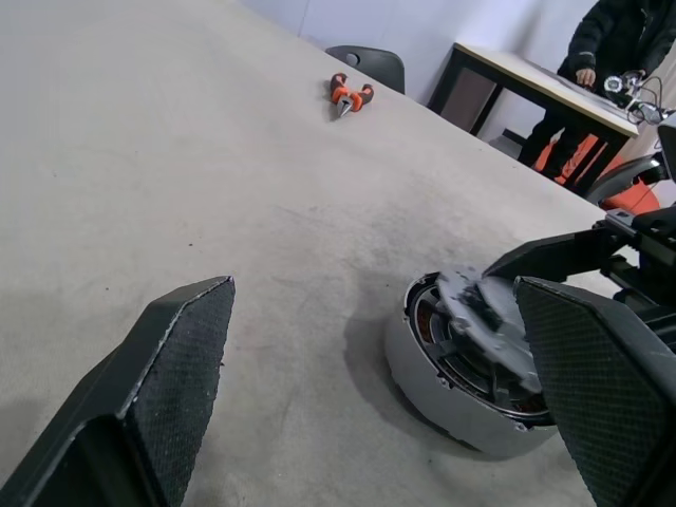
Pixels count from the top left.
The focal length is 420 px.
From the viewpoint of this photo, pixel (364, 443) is 15.4 cm away.
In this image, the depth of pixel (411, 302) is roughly 18.9 cm.
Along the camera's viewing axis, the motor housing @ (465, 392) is 15.2 cm out.
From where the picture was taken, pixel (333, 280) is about 22.4 cm away.
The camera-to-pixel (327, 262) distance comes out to 23.4 cm.
